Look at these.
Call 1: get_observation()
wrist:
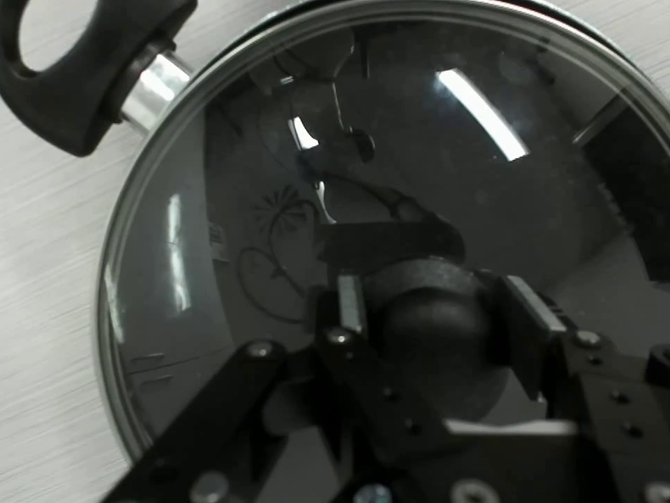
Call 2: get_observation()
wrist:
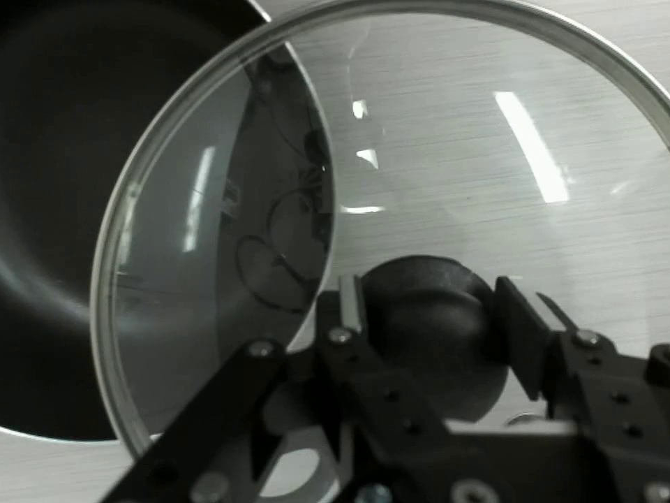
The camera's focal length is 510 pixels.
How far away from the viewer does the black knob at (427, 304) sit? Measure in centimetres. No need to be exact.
15

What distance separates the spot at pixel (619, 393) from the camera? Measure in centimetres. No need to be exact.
10

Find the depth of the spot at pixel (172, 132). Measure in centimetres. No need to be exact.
20

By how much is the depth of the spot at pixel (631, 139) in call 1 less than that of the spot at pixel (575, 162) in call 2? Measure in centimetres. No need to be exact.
15

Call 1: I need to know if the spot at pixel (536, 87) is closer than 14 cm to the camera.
no

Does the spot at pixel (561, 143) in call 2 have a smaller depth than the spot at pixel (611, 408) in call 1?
no

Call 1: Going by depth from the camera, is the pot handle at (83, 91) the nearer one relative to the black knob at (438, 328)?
no

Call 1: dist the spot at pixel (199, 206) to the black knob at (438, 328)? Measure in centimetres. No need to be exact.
11

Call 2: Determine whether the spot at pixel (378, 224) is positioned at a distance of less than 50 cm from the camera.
yes

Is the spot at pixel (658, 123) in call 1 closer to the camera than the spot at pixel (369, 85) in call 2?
yes

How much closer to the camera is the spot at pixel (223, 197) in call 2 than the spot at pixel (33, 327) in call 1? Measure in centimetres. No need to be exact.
12

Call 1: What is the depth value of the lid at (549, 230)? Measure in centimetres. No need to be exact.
21

